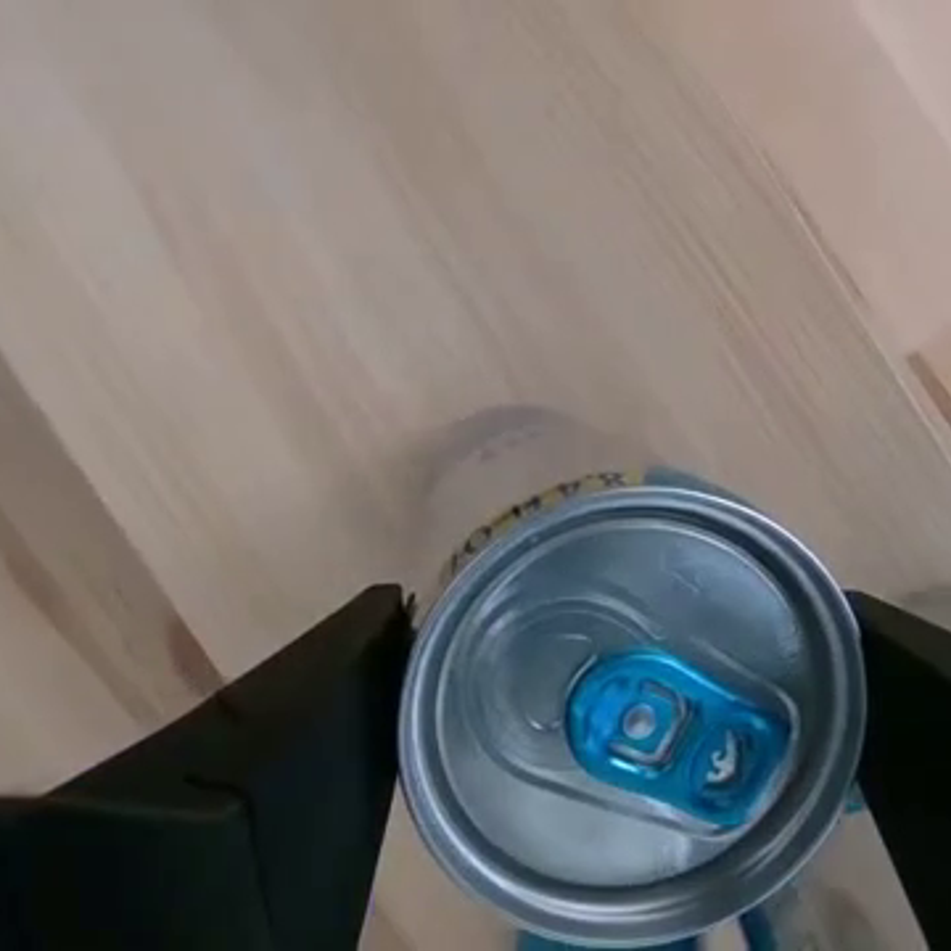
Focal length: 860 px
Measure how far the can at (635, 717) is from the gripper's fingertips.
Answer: 20 mm.
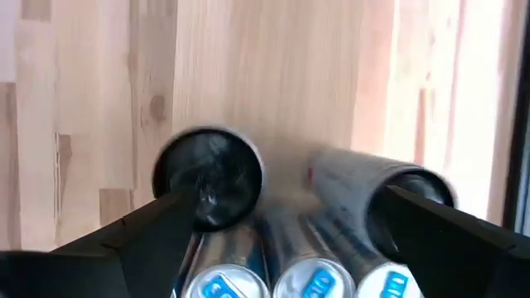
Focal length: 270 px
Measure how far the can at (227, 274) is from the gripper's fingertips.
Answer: 86 mm.
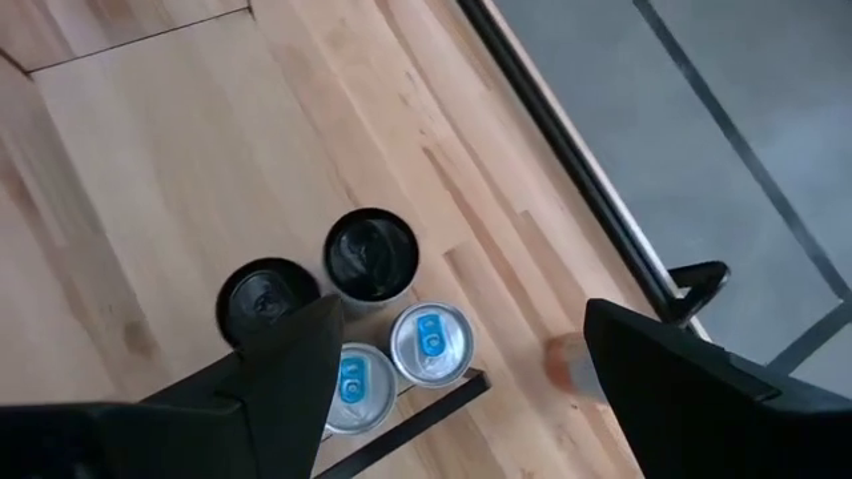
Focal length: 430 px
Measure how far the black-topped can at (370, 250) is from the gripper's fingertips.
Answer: 146 mm.
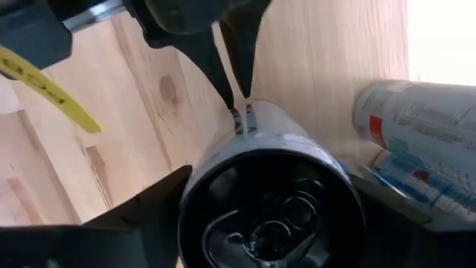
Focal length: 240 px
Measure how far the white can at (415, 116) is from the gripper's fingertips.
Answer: 104 mm.
